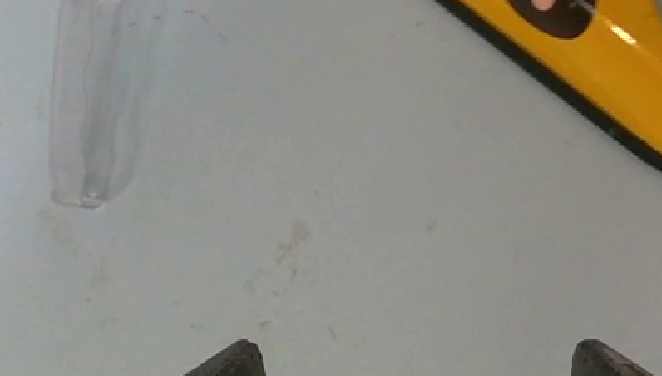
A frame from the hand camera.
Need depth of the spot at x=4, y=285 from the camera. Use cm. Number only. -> 43.6
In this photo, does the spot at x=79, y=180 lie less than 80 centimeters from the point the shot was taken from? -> Yes.
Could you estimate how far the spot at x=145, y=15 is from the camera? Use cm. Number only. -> 42.7
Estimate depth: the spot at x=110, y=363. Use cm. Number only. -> 41.3
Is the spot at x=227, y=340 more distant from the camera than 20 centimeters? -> Yes.
